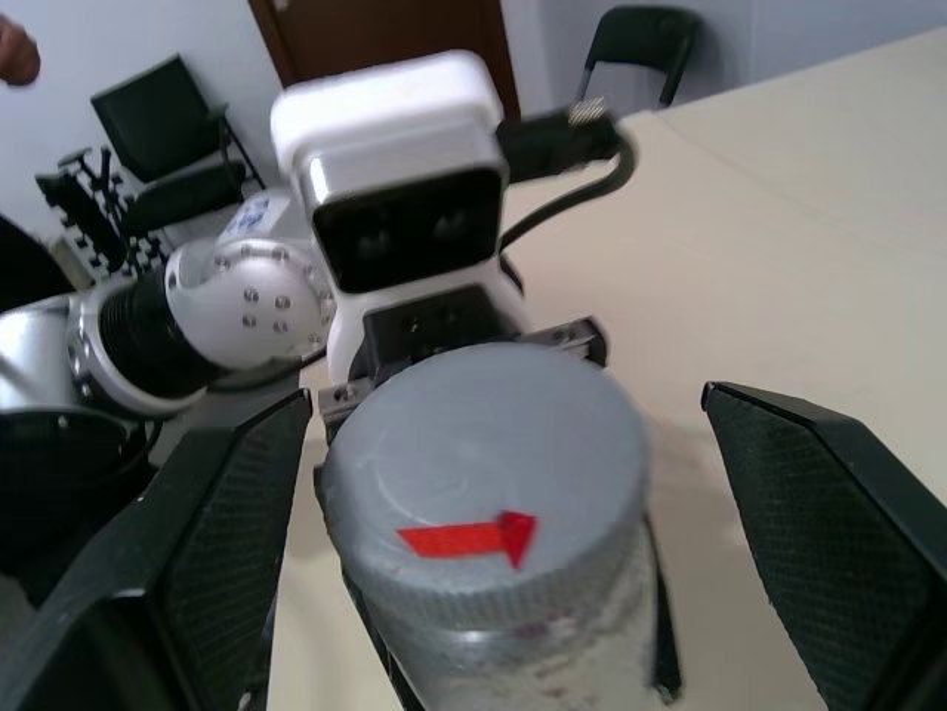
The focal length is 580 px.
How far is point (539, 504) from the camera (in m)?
0.075
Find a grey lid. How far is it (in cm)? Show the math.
Pixel: (484, 430)
Endpoints: (325, 495), (647, 476)
Apparent size = sqrt((647 - 325)^2 + (495 - 476)^2) = 323 px
Physical size: about 4.7 cm
Depth = focal length * physical size / apparent size = 580 * 4.7 / 323 = 8.4 cm
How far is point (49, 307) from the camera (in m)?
0.266
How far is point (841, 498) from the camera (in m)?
0.067
